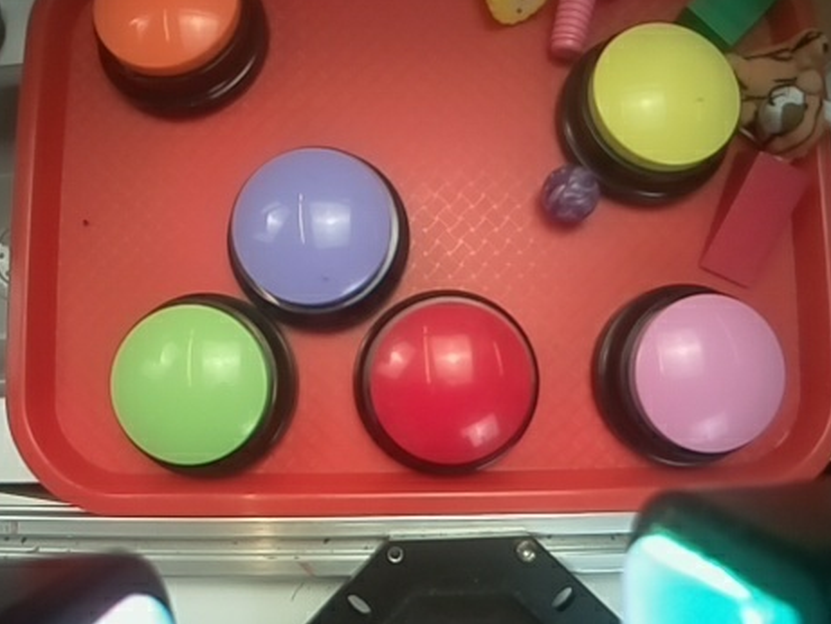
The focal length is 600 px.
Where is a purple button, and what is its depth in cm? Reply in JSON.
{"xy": [319, 229], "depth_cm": 26.0}
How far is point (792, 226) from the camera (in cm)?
29.8
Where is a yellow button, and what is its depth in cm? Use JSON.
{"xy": [664, 98], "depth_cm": 26.0}
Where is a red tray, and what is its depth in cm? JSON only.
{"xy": [58, 170], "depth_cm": 29.3}
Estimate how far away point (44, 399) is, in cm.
28.6
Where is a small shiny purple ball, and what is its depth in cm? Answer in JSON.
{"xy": [568, 195], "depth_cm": 27.0}
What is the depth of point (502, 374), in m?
0.258
